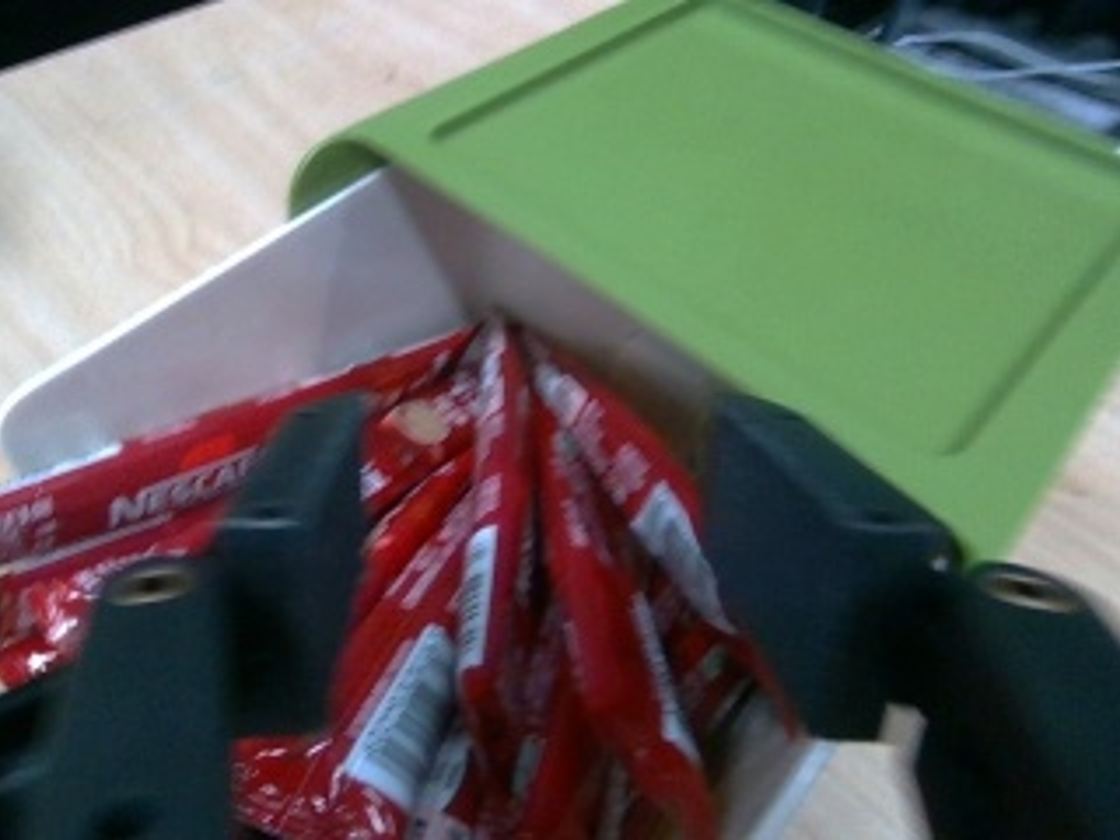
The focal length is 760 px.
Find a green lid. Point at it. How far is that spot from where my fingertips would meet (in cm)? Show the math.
Where the fingertips would meet: at (520, 478), depth ≈ 11.2 cm
Green lid: at (897, 250), depth ≈ 14.7 cm
Ahead = object depth - fingertip depth = 14.7 - 11.2 = 3.5 cm
Right of the fingertips ≈ 7.6 cm
Down from the fingertips ≈ -4.2 cm
Straight-line distance = √(ahead² + right² + down²) = √(3.5² + 7.6² + (-4.2)²) = 9.4 cm
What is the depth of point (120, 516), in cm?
15.3
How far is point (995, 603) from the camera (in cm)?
6.3
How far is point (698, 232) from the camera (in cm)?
14.8
